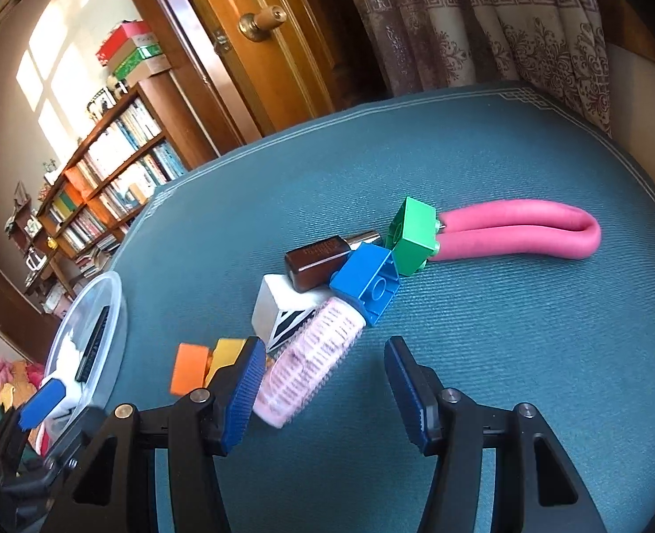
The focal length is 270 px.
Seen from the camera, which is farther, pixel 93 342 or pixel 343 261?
pixel 93 342

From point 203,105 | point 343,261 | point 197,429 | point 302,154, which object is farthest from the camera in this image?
point 203,105

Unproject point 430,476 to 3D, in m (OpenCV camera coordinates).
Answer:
(0.045, 0.090, 0.085)

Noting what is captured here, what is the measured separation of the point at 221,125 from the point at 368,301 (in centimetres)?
126.3

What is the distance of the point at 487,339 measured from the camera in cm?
11.5

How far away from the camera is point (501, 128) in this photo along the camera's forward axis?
22.5cm

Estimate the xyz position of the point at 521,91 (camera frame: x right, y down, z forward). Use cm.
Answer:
(30.0, -27.2, 27.2)

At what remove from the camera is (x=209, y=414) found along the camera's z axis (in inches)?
2.69

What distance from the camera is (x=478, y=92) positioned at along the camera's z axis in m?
0.30

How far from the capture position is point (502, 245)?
12.5cm

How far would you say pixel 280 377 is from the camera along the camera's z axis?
0.12m

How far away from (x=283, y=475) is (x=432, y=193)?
8.25 inches

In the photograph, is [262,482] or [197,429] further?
[262,482]

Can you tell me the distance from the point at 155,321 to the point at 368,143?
292mm

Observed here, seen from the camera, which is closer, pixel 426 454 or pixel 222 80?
pixel 426 454

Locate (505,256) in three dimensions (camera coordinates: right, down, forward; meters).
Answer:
(0.106, -0.006, 0.137)

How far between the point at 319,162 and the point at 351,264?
195 mm

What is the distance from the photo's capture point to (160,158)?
1.02 meters

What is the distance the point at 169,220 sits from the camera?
36.0 cm

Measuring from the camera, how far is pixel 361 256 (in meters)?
0.14

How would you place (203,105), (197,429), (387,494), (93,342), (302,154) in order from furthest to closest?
(203,105) → (302,154) → (93,342) → (387,494) → (197,429)

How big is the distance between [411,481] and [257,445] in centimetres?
8.2

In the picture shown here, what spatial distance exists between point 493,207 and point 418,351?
3.60 inches
